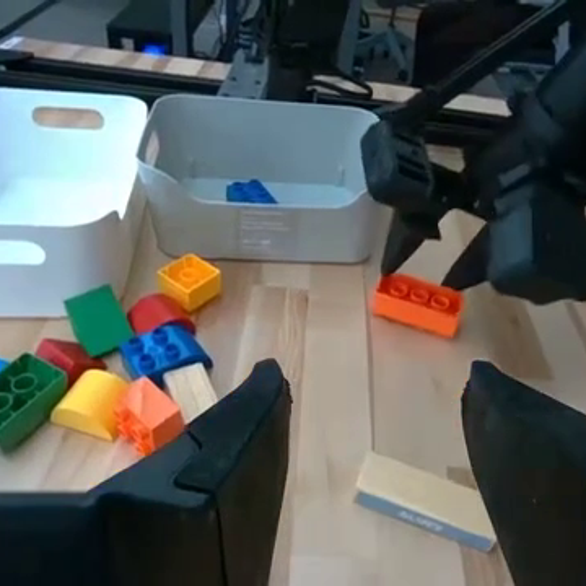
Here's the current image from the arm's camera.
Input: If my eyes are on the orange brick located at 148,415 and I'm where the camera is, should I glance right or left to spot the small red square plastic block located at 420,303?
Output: Right
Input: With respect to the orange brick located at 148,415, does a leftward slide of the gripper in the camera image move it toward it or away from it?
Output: Toward it
